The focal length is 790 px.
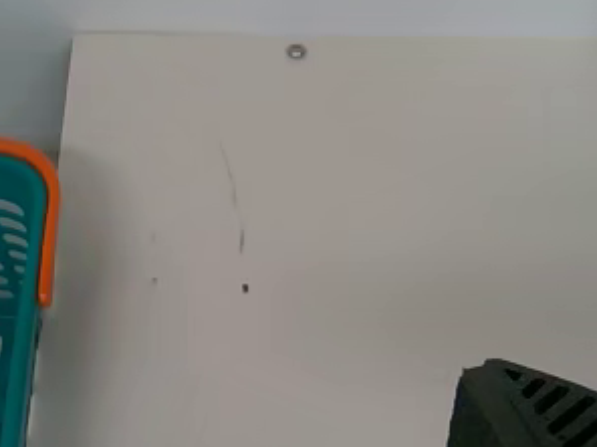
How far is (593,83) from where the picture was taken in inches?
24.51

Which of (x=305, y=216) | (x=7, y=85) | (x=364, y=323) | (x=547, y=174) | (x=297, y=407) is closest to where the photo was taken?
(x=297, y=407)

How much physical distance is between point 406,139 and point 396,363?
0.569 ft

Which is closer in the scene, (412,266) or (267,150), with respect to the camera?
(412,266)

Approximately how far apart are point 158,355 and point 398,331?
0.489 feet

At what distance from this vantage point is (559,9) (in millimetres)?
621

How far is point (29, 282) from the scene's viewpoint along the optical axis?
0.414 metres

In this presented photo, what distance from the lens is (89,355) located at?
1.521 ft

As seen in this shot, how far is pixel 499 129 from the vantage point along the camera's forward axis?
590mm

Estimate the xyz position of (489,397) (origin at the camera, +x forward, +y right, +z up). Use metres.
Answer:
(0.104, 0.025, -0.023)

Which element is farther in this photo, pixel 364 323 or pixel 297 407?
pixel 364 323

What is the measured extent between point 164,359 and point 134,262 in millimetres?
71

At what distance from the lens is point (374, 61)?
2.021ft

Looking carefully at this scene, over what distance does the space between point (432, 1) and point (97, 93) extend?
254 mm

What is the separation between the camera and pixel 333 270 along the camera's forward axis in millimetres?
513

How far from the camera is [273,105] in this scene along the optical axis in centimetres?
58.4

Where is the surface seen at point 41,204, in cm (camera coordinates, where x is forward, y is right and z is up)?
(44.8, -14.9, 1.1)

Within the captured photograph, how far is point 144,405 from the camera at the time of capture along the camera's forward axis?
449 mm

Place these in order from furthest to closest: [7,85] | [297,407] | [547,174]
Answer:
[7,85], [547,174], [297,407]

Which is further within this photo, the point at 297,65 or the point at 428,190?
the point at 297,65

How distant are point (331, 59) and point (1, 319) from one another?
0.333 m

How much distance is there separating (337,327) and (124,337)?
0.434 feet

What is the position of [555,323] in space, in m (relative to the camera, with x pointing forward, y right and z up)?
(0.507, 0.160, -0.064)
